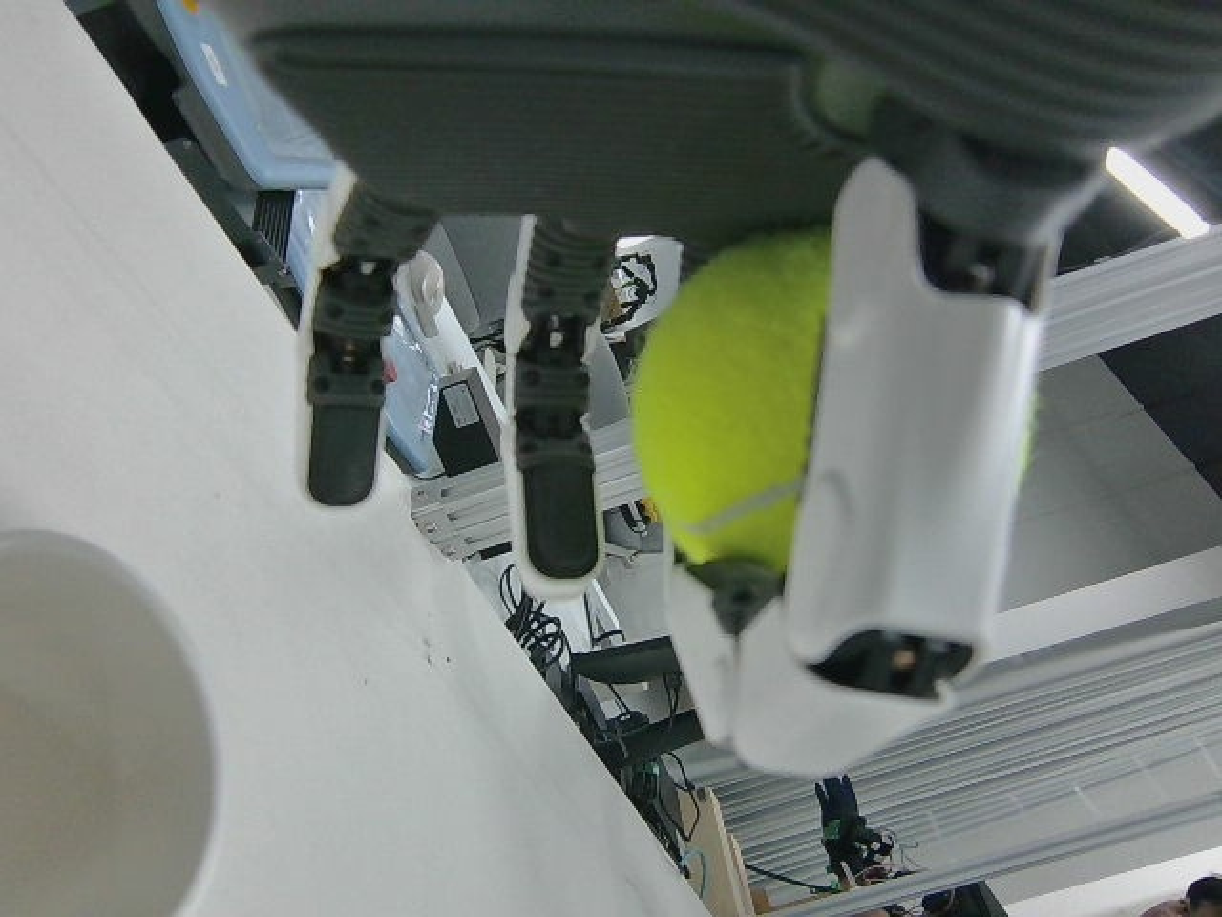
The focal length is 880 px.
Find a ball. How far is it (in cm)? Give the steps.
Pixel: (755, 413)
Endpoints: (702, 561), (743, 243)
Span in pixels = √((743 − 702)² + (561 − 243)²) = 321 px
Real span ≈ 3.9 cm
Distance = focal length × real span ÷ span in pixels = 880 × 3.9 ÷ 321 = 10.7 cm
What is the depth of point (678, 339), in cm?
10.9
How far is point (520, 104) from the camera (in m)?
0.084
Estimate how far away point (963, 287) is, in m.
0.072
